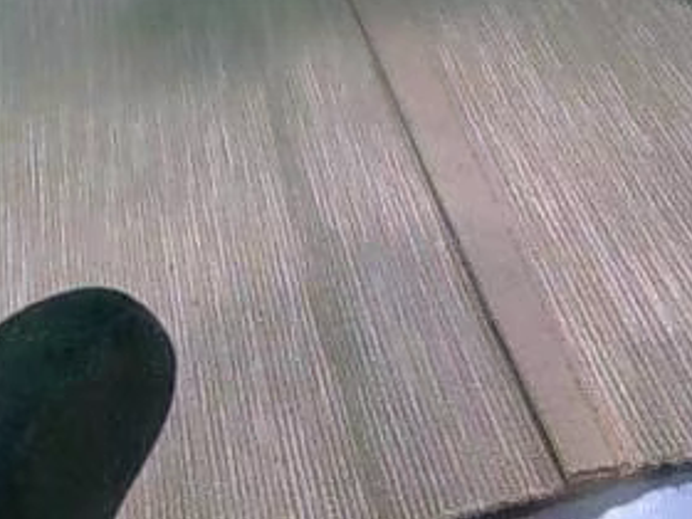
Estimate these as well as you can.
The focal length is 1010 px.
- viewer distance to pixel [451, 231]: 19.8 cm
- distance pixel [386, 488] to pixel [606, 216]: 6.9 cm
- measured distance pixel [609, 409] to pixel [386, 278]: 5.0 cm
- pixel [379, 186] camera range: 20.9 cm
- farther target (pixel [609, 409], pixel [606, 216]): pixel [606, 216]
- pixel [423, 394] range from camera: 17.6 cm
